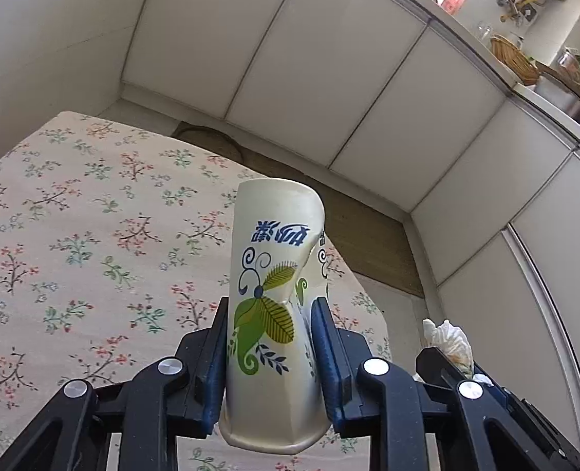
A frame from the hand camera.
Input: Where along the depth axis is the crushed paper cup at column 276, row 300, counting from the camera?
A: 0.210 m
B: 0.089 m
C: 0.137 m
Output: B
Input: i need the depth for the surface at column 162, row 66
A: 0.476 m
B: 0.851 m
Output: B
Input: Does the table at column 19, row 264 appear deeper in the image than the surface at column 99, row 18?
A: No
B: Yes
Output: A
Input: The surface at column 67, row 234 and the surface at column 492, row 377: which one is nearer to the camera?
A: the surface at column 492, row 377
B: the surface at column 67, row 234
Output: B
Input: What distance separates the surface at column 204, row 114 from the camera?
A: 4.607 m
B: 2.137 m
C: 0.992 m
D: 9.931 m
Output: C
